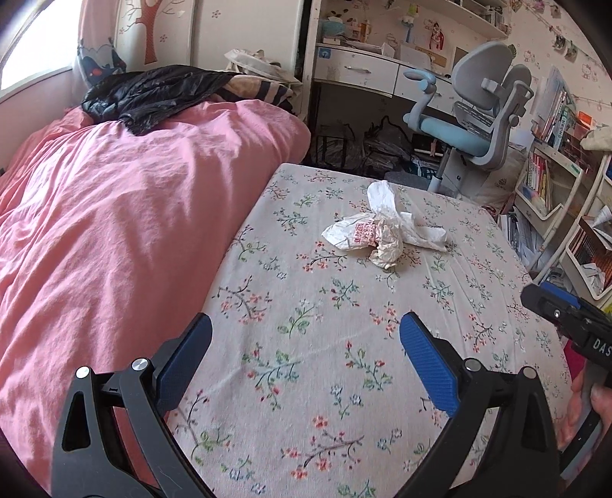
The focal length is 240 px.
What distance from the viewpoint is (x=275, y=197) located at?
352 millimetres

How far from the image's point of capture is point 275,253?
10.60 inches

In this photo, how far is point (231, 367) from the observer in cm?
16.6

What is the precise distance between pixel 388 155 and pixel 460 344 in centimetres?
150.5

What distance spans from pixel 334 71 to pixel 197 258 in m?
1.179

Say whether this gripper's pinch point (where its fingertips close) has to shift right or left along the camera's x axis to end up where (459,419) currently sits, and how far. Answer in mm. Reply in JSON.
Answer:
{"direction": "right", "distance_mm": 42}

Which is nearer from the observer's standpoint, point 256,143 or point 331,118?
point 256,143

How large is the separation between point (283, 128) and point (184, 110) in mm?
270

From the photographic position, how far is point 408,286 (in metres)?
0.259

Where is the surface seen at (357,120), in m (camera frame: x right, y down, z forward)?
(0.392, -0.949, 1.521)

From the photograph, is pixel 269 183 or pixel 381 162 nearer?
pixel 269 183

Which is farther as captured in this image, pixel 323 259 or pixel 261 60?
pixel 261 60

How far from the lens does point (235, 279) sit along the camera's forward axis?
9.15 inches

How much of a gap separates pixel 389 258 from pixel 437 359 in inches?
7.98

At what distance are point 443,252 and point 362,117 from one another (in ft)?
5.073

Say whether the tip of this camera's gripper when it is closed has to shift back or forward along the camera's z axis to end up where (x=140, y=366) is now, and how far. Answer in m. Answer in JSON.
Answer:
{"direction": "back", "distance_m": 0.070}

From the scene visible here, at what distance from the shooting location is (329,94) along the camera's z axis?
1428mm

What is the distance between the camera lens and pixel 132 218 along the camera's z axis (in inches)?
7.71

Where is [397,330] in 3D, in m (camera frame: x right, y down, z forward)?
(0.093, 0.081, 0.213)

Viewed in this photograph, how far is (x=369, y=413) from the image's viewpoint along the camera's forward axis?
0.150 m

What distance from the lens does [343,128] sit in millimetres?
1467

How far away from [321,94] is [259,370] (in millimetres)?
1758

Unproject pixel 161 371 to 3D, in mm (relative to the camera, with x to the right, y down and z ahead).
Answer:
(-49, 42, 62)

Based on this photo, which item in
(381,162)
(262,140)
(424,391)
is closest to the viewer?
(424,391)

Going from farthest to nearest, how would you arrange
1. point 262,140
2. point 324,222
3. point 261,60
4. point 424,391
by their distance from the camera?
1. point 261,60
2. point 262,140
3. point 324,222
4. point 424,391

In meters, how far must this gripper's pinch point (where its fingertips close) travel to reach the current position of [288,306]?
0.093

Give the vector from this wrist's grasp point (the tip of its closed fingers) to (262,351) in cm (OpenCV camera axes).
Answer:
(-3.4, 5.0, 5.2)
